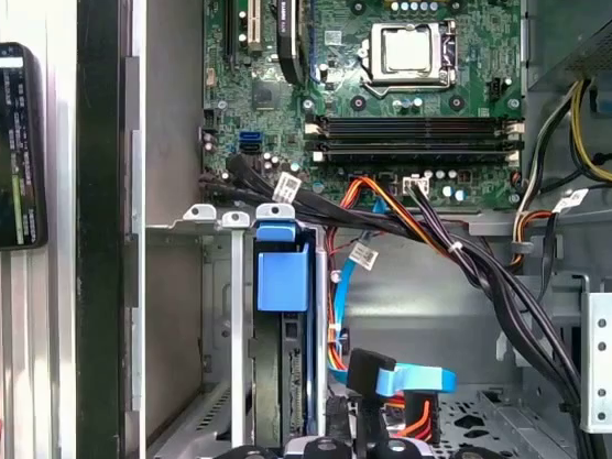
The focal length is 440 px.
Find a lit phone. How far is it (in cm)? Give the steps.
Pixel: (8, 141)
Endpoints: (11, 43), (11, 248)
Size in pixels = 248 - 43 = 205 px
Actual size ~ 16.4 cm
Distance from the camera = focal length * actual size / size in pixels = 440 * 16.4 / 205 = 35.2 cm
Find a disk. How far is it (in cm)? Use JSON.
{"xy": [281, 279], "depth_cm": 19.5}
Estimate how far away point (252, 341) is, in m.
0.199
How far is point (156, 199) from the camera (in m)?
0.239
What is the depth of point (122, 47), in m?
0.182
